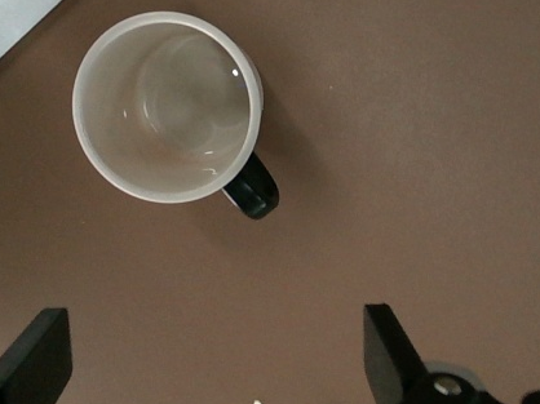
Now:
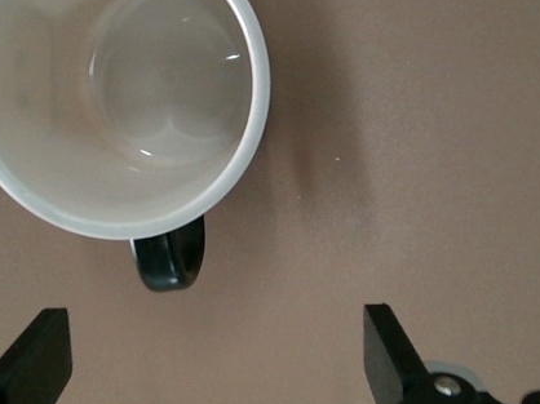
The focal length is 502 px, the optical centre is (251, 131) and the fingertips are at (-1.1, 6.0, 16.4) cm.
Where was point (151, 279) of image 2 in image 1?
[249, 210]
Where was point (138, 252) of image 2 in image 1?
[231, 195]
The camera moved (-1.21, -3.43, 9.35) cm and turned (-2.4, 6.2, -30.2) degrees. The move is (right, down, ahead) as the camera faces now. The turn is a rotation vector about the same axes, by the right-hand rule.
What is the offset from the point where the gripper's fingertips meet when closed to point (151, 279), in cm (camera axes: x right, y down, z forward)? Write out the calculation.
Same point in image 1: (249, 210)
Lens distortion: small
With the camera's turn undone = (249, 210) rotated by (2.4, -6.2, 30.2) degrees = (163, 164)
Disparity in y = 164 − 279 = -115 px
Pixels from centre = 164 − 131 = 33 px
Depth = (focal length × move down − pixels from centre × move ahead) / disparity = (502 × (-3.43) − 33 × 9.35) / (-115) = (-1721.86 − 308.55) / (-115) = -2030.41 / (-115) = 17.7 cm
Right of the camera = (x − centre x) × depth / focal length = (151 − 251) × 17.7 / 502 = -3.5 cm
Down from the camera = (y − centre y) × depth / focal length = (279 − 131) × 17.7 / 502 = 5.2 cm
From the fingertips = (right, down, depth) − fingertips = (-3.5, 5.2, 17.7) − (-1.1, 6.0, 16.4) = (-2.4, -0.8, 1.3) cm
Between the fingers? maybe
